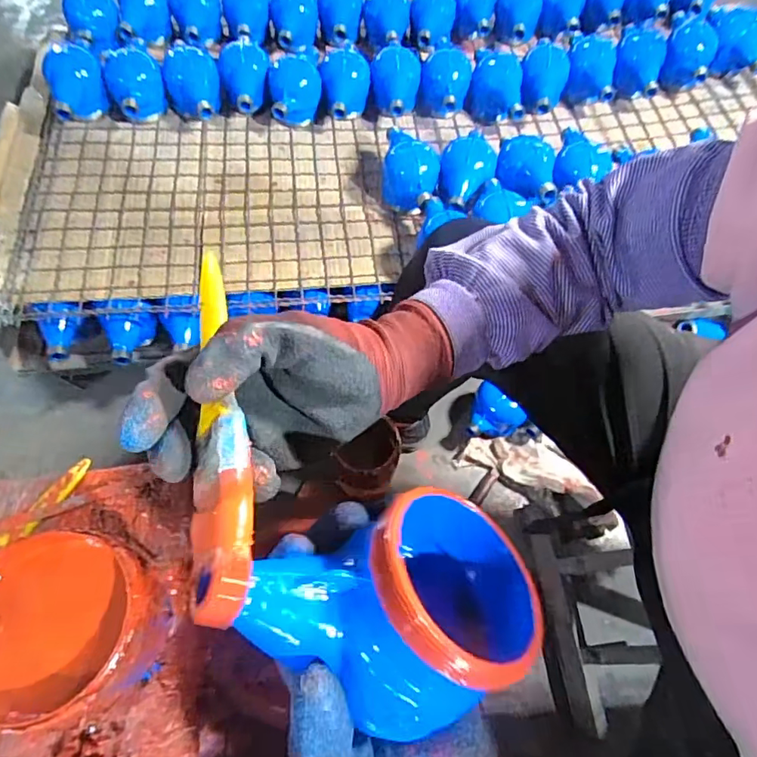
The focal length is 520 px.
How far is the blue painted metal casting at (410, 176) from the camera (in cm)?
79.8
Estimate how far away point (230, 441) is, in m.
0.23
